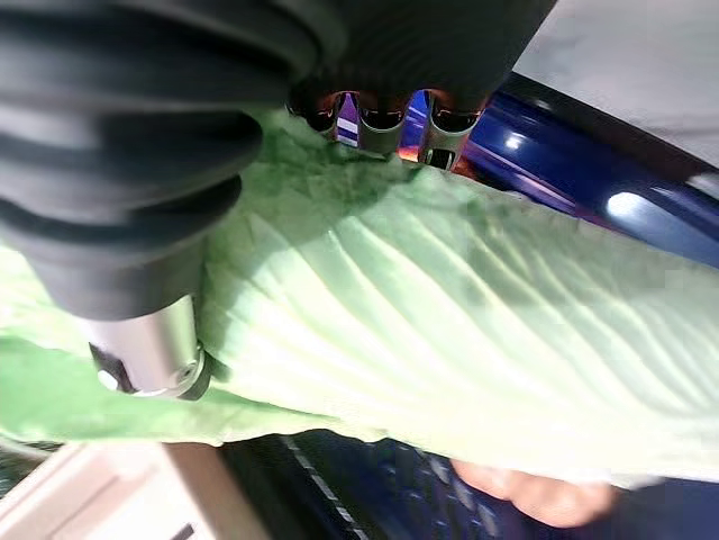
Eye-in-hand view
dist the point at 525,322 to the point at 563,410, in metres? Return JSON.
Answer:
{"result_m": 0.026}
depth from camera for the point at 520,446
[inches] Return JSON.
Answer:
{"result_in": 4.1}
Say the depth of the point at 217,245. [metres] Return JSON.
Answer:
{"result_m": 0.080}
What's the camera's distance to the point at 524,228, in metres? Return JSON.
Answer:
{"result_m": 0.084}
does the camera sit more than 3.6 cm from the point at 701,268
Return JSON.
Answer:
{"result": true}
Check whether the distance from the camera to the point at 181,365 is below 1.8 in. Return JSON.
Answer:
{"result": false}
